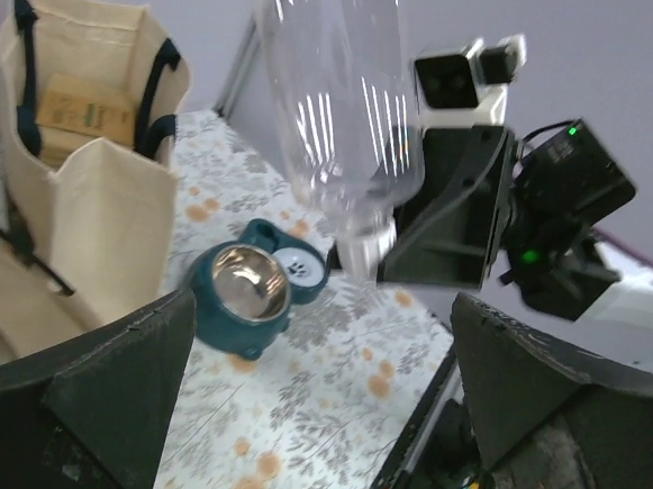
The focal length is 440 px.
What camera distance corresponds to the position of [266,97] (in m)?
0.94

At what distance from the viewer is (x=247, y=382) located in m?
0.57

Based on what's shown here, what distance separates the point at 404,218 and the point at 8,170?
12.73 inches

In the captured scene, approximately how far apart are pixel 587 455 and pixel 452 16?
0.76 m

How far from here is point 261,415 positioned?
1.800 feet

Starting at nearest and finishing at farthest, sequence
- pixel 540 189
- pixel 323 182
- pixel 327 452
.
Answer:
pixel 323 182
pixel 540 189
pixel 327 452

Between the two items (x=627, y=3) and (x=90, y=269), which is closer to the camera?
(x=90, y=269)

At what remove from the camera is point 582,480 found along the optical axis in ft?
0.24

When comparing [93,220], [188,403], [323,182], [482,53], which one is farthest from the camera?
[188,403]

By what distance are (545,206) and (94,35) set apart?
0.55m

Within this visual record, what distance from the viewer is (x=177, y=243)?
0.67 metres

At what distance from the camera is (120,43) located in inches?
21.92

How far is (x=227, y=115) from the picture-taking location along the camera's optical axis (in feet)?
3.27

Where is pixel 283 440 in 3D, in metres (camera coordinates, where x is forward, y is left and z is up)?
(0.542, 0.053, -0.243)

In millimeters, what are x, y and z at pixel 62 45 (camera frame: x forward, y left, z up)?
(531, 324, 244)

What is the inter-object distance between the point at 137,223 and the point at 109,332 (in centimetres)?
35.2

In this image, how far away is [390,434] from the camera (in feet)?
2.05

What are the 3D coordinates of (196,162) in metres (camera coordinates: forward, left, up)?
(0.812, 0.242, 0.152)

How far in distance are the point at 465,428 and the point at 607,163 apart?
459mm

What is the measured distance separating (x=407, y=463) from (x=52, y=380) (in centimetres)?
61.8

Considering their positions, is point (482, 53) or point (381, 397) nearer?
point (482, 53)

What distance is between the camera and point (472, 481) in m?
0.64

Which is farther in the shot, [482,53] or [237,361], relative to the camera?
[237,361]
